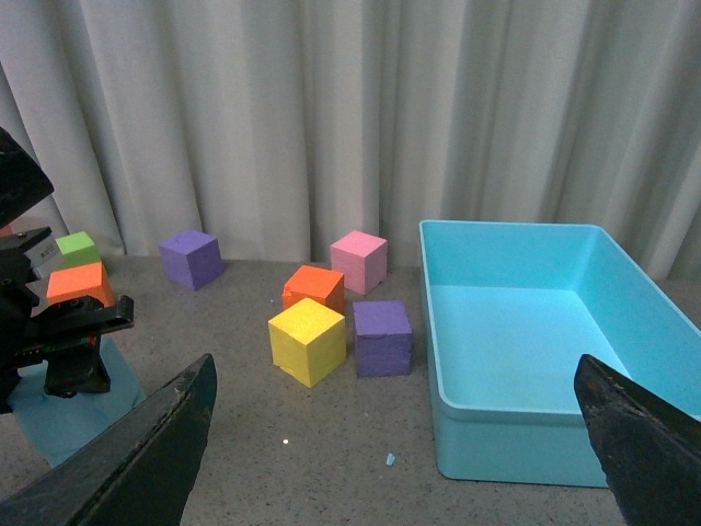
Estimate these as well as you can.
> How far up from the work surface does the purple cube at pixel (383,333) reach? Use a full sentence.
The purple cube at pixel (383,333) rises 59 millimeters from the work surface.
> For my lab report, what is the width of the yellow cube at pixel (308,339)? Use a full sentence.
The physical width of the yellow cube at pixel (308,339) comes out to 94 millimeters.
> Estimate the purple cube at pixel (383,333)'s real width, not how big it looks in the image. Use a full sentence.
The purple cube at pixel (383,333) is roughly 60 millimeters across.
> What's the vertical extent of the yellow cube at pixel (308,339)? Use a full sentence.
The yellow cube at pixel (308,339) stands 63 millimeters high.
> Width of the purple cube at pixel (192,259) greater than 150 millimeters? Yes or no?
no
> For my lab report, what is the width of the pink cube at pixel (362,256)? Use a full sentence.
The pink cube at pixel (362,256) is approximately 81 millimeters in width.
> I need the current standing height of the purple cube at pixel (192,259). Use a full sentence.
In this pose, the height of the purple cube at pixel (192,259) is 59 millimeters.
